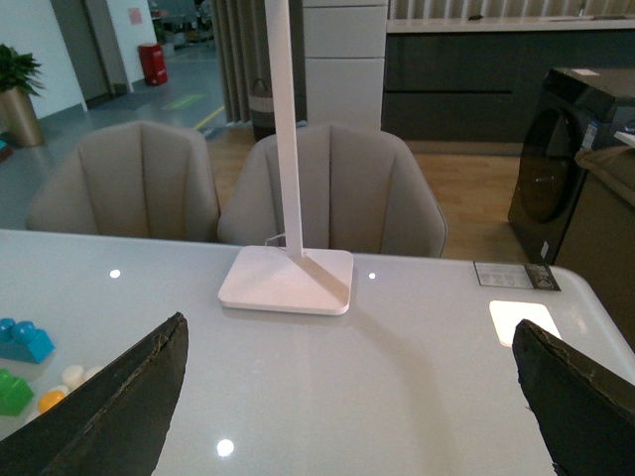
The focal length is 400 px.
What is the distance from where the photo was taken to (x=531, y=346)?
0.092m

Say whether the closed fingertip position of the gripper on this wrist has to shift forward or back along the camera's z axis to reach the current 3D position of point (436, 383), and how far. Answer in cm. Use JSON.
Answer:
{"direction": "forward", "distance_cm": 44.0}

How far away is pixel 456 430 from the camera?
0.481m

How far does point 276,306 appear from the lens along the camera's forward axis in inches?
25.74

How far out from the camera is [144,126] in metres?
1.014

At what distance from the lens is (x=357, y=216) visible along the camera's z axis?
926mm

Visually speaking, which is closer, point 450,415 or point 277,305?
point 450,415

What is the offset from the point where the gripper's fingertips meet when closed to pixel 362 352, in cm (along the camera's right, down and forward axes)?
(5.9, 14.2, 49.0)

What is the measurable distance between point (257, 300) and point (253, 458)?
0.257 m

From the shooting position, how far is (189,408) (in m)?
0.510

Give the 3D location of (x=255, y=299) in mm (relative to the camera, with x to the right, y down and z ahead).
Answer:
(-104, 96, 663)

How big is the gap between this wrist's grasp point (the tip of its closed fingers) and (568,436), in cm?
5.1

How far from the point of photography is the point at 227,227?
2.904 ft

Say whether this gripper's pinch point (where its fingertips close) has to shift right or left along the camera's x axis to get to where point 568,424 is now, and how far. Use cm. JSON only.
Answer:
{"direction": "right", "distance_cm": 4.4}

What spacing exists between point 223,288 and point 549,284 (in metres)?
0.582

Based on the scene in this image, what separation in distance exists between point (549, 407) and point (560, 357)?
1.2cm

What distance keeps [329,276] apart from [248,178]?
1.103 ft

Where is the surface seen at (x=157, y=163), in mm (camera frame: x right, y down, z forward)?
(-406, -202, 996)

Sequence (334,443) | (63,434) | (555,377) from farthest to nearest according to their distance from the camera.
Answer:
(334,443) > (555,377) > (63,434)

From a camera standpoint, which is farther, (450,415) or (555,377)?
(450,415)

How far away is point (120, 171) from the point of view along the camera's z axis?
1009 millimetres

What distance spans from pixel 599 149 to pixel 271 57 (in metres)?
1.507

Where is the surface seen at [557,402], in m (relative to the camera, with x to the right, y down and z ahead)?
(0.051, 0.034, 0.083)

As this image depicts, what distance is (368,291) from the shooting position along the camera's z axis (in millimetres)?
712

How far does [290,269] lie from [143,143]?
0.570 metres

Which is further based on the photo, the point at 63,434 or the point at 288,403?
the point at 288,403

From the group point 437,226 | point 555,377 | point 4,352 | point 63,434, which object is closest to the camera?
point 63,434
